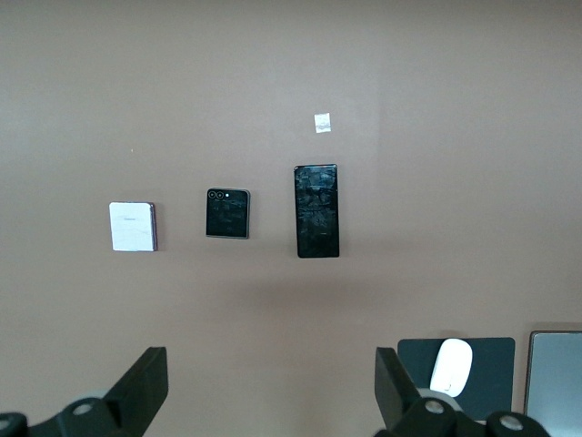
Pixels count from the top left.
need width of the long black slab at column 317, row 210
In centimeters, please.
7.0 cm
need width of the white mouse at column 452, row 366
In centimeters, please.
6.3 cm
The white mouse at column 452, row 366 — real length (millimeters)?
103 mm
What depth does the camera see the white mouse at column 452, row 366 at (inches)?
24.3 in
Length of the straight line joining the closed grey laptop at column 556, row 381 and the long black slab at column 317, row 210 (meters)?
0.526 m
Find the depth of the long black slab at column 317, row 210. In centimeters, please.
59.5 cm
